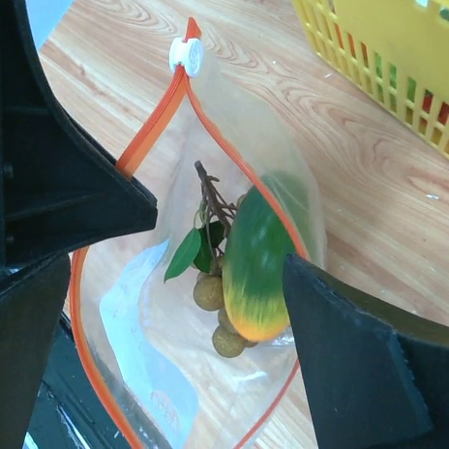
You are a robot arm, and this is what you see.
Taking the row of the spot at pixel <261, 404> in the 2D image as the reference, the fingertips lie above it.
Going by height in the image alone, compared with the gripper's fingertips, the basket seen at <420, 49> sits higher.
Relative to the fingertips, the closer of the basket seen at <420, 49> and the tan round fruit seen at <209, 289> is the tan round fruit.
